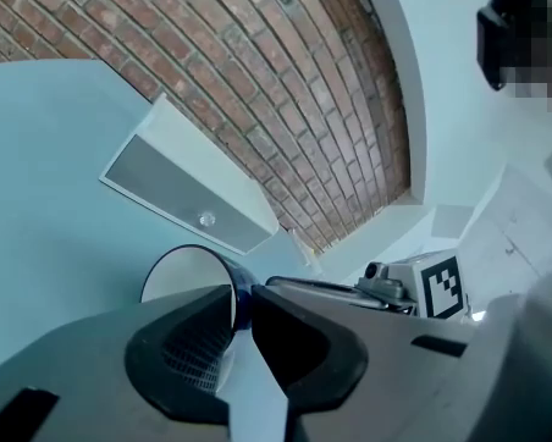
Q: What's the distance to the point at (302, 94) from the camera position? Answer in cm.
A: ~45.8 centimetres
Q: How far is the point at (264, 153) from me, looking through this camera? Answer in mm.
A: ~540 millimetres
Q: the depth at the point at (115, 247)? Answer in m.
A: ~0.115 metres
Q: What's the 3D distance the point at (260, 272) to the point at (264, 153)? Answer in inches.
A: ~14.3 inches
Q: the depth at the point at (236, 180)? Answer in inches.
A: ~10.9 inches
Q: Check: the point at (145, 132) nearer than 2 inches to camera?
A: No
